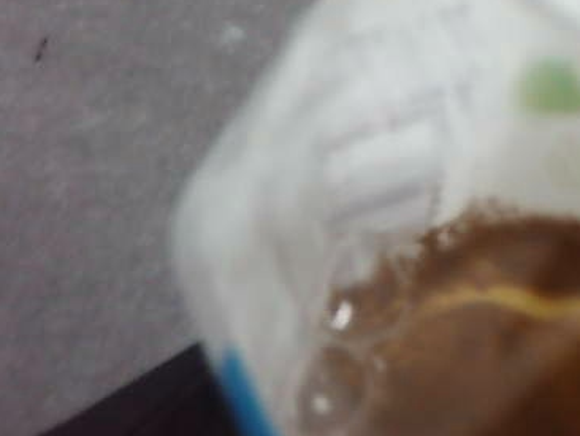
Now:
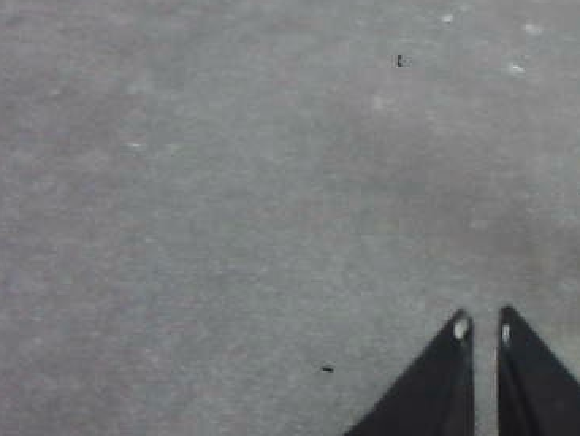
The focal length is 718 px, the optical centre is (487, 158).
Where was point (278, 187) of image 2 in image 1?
out of view
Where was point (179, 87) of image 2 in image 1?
out of view
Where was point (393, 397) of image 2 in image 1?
on the gripper
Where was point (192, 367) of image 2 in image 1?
out of view
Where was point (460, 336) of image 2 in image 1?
on the gripper
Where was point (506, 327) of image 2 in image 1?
on the gripper
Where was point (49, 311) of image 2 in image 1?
out of view
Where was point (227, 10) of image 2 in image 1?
out of view
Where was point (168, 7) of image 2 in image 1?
out of view
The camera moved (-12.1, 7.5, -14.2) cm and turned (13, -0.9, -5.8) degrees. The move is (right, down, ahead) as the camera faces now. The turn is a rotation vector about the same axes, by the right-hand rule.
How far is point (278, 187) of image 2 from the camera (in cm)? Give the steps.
Same point in image 1: out of view, so can't triangulate
Estimated depth: about 33.6 cm
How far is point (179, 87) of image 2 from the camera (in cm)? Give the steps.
Same point in image 1: out of view, so can't triangulate
Estimated depth: about 39.7 cm
